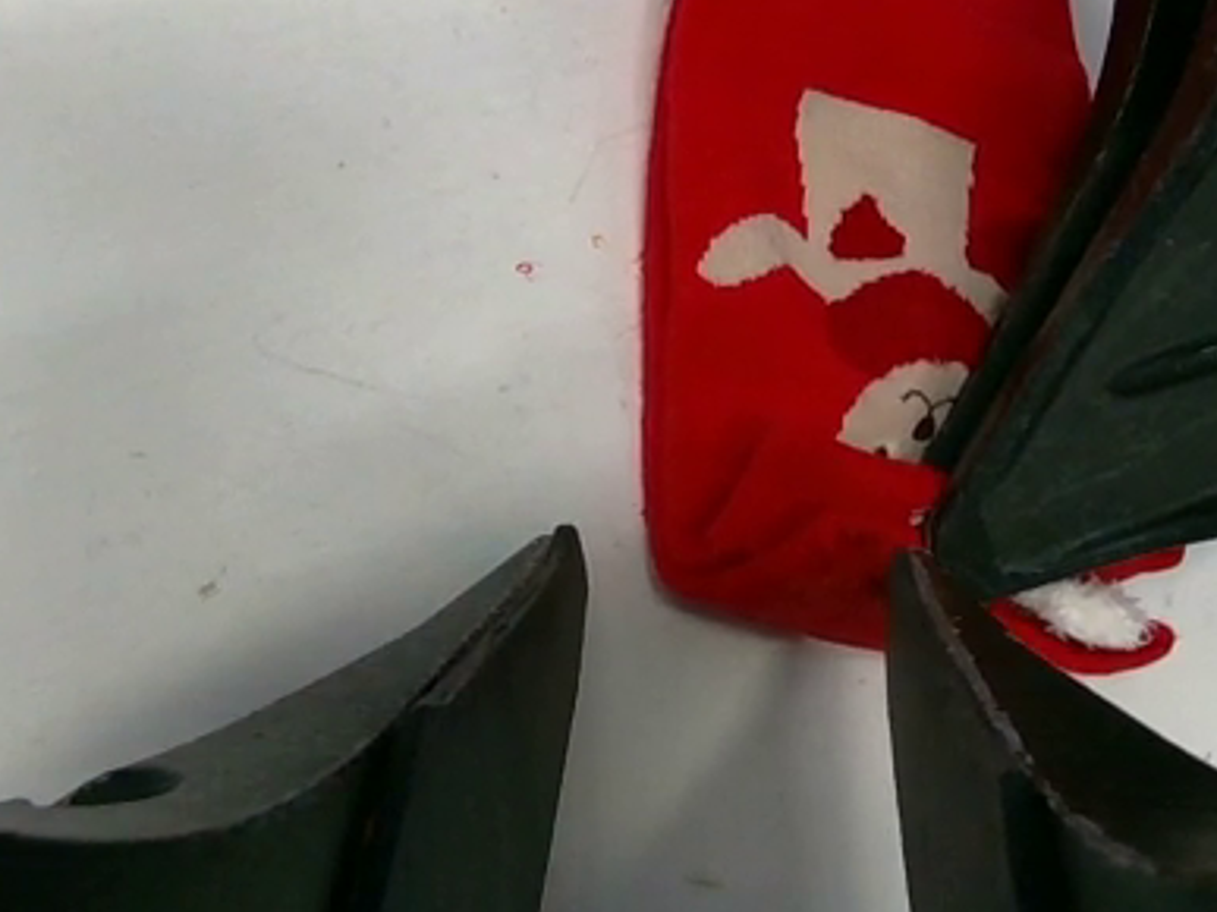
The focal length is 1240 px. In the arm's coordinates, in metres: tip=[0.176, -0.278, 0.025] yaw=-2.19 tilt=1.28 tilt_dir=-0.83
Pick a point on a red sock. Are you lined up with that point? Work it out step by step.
Red sock: pixel (869, 92)
Spot straight below the gripper: (668, 587)
Error right in the picture ≈ 0.024 m
Error up in the picture ≈ 0.078 m
Picture right, in the arm's axes = (cos(yaw), sin(yaw)) = (cos(-2.19), sin(-2.19)) = (-0.580, -0.814)
Picture up, in the arm's axes = (-sin(yaw), cos(yaw)) = (0.814, -0.580)
Move = error right × picture right + error up × picture up = 0.024 × (-0.580, -0.814) + 0.078 × (0.814, -0.580) = (0.050, -0.065) m
New position = tip + move = (0.176, -0.278) + (0.050, -0.065) = (0.226, -0.343) m
Length of the move = √(0.050² + (-0.065)²) = 0.082 m
Lined up (within 0.02 m)? 0.082 ≥ 0.02, so no
